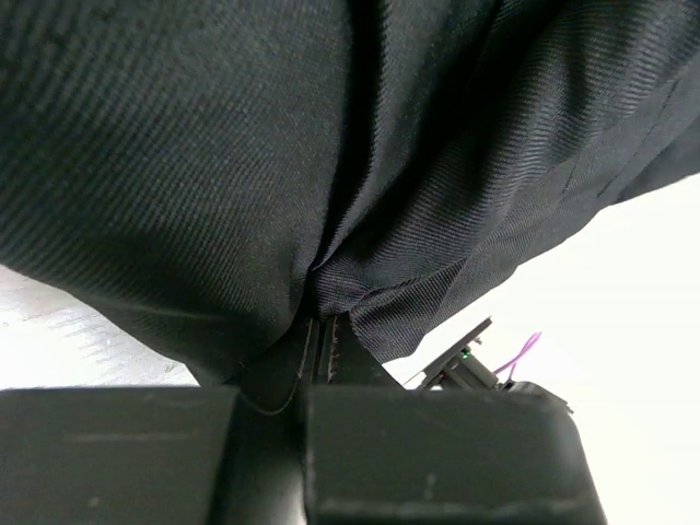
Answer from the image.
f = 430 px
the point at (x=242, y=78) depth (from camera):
7.0 cm
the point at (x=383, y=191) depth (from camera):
12.1 cm
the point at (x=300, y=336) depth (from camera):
11.1 cm
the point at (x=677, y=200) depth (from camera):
58.1 cm
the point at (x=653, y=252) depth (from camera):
61.5 cm
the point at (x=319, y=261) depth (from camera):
12.2 cm
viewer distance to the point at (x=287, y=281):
11.1 cm
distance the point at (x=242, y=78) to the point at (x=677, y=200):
70.1 cm
